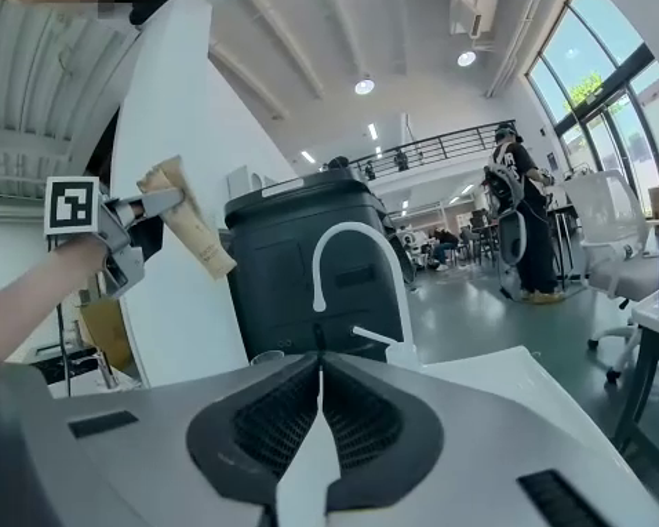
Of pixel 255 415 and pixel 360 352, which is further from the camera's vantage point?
pixel 360 352

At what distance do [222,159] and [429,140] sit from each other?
516.4 cm

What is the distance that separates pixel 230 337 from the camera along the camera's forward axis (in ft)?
1.917

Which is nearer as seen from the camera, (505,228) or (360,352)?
(360,352)

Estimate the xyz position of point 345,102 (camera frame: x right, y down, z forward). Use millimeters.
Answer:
(471, -4386, 4792)

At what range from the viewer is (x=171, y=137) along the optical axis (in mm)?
1260

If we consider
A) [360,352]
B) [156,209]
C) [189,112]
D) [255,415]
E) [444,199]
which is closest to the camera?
[255,415]

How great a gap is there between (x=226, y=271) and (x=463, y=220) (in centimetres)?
557.3

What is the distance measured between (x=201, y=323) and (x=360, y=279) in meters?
0.468

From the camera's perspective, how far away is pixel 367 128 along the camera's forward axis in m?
5.176

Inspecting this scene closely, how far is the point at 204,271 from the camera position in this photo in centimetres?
54.2

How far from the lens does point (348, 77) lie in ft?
14.178

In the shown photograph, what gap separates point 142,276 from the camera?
212 millimetres

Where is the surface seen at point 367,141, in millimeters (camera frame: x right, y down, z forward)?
(1124, -3520, 5425)

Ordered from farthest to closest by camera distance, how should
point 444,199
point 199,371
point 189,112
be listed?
point 444,199 > point 189,112 > point 199,371

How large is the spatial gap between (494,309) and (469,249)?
261.5cm

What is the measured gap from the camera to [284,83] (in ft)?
13.871

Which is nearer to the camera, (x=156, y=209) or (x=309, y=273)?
(x=156, y=209)

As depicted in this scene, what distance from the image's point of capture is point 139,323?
40.3cm

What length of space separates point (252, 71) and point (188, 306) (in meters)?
5.818

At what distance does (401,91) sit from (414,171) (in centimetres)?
222.5

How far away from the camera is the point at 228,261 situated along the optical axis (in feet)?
1.071

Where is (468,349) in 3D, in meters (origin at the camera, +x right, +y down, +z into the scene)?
(1.112, 0.700, 1.454)
